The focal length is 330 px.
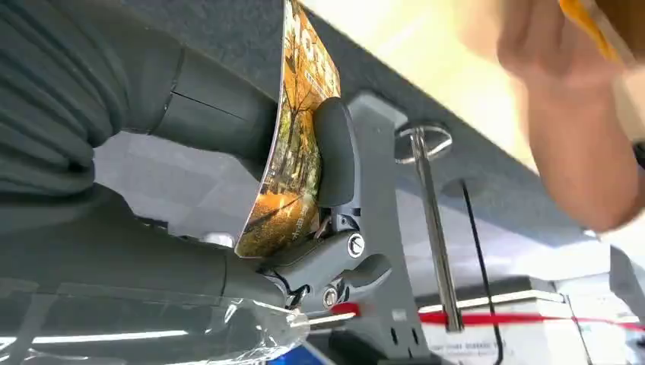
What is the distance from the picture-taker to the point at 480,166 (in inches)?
77.54

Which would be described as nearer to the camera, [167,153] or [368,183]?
[368,183]

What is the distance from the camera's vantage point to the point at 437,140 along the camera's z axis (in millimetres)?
1706

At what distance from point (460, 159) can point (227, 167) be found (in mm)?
1382

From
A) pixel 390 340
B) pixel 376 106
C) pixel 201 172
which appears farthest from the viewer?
pixel 201 172

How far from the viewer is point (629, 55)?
12.8cm

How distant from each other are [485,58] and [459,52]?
0.090 feet

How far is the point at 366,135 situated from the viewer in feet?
4.451

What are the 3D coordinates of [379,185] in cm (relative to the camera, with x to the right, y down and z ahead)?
(22.1, 0.5, 127.7)

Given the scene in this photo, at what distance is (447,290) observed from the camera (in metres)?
1.294

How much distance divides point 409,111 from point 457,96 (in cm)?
122.3

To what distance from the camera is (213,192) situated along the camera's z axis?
90.30 inches

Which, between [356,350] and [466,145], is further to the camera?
[466,145]

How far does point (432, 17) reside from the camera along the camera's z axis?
0.255m

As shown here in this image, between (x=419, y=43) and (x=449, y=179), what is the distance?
1.957 metres

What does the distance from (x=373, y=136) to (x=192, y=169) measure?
120.2cm

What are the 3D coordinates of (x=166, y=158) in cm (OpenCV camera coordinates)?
(-89.4, -15.0, 188.0)

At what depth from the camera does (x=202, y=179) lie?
2.123m

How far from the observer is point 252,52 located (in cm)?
124.4

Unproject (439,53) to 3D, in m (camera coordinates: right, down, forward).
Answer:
(0.101, -0.114, 0.285)

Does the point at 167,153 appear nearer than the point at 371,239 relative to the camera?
No

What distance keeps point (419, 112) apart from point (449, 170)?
625mm

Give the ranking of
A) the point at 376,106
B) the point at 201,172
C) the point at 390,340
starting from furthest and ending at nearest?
the point at 201,172 > the point at 376,106 > the point at 390,340
